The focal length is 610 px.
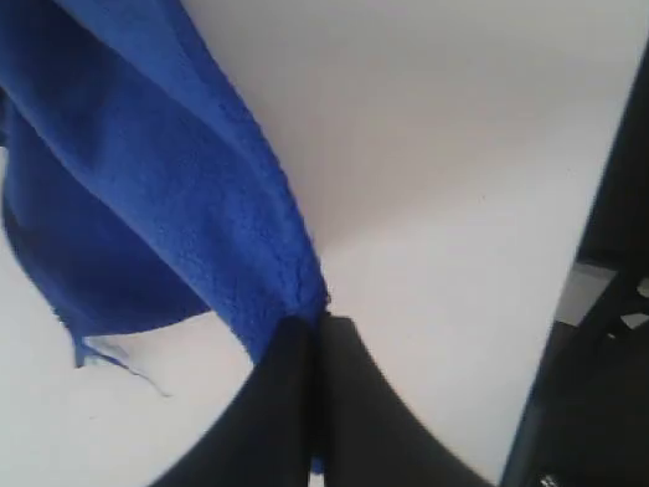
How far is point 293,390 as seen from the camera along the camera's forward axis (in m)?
0.090

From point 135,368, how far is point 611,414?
24.8 cm

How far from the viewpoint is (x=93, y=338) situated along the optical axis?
0.316 m

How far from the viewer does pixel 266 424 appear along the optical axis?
0.265 ft

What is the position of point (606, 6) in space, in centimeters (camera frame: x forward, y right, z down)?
(29.3, 13.5, -11.4)

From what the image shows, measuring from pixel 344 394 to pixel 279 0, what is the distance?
25.3cm

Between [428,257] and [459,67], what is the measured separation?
0.095m

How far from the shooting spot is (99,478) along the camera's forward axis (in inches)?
12.83

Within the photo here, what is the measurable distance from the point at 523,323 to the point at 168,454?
192 mm

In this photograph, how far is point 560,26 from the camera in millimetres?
295

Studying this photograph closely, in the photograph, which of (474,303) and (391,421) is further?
(474,303)

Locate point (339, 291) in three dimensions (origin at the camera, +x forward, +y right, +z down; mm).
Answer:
(312, 7, 24)

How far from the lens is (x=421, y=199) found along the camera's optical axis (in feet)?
1.003

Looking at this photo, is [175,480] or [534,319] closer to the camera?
[175,480]

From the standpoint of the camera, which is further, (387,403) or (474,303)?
(474,303)

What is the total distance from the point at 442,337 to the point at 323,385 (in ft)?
0.748

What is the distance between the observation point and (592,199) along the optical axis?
306mm

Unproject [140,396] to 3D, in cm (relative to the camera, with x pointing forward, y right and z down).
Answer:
(32.0, -9.5, 7.9)

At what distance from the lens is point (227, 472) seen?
0.070 m

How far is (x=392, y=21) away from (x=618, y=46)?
109mm

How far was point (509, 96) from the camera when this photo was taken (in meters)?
0.299
